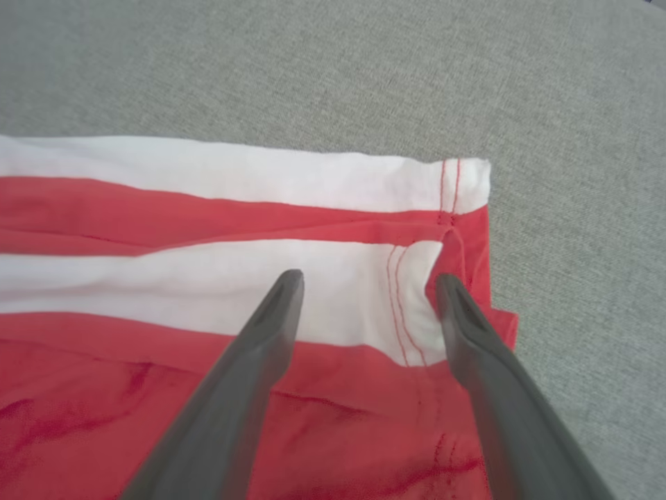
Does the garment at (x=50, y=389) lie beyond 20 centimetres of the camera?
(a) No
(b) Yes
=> a
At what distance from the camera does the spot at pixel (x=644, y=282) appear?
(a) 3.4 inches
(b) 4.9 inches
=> b
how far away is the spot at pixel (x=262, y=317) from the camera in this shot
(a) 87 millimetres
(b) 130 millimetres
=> a
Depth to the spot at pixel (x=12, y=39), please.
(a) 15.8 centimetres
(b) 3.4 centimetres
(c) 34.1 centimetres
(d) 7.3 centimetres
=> a
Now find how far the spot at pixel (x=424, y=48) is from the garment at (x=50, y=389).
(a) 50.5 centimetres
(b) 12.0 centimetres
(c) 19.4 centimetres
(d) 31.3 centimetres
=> c
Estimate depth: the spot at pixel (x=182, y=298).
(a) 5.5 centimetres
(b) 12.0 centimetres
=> b
